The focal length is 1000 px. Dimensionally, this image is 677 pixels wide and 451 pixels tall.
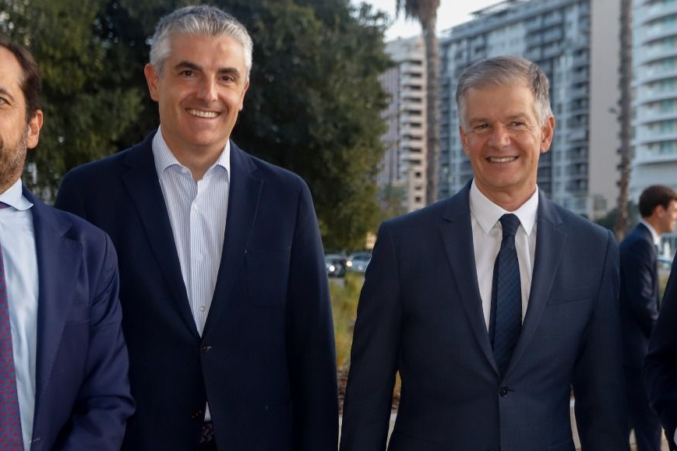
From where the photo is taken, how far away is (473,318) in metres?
2.44

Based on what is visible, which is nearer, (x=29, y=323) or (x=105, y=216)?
(x=29, y=323)

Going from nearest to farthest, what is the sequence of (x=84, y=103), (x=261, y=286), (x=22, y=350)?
(x=22, y=350), (x=261, y=286), (x=84, y=103)

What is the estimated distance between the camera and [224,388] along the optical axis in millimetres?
2582

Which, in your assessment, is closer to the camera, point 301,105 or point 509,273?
point 509,273

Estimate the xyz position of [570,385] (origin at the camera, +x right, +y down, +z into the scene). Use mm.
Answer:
(603, 415, 2548)

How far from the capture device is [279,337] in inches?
106

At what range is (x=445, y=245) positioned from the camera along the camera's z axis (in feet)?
8.22

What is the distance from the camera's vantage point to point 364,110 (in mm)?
20617

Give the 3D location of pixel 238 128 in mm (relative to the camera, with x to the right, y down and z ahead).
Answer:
(-2022, -1959, 20538)

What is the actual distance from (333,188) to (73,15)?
6.03 m

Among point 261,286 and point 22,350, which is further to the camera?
point 261,286

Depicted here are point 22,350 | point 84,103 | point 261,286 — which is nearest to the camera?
point 22,350

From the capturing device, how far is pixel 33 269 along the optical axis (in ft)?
7.64

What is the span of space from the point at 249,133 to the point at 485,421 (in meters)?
18.2

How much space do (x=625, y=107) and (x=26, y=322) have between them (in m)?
31.3

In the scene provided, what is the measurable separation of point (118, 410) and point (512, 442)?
94 cm

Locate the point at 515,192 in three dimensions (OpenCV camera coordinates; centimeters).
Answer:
(45, -8, 251)

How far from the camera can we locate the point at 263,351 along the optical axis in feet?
8.70

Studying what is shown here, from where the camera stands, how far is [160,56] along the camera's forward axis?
2752 millimetres

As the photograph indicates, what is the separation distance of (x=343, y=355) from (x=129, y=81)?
1162cm

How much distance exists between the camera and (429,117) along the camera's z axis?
110 ft

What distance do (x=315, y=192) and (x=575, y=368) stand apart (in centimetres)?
1863
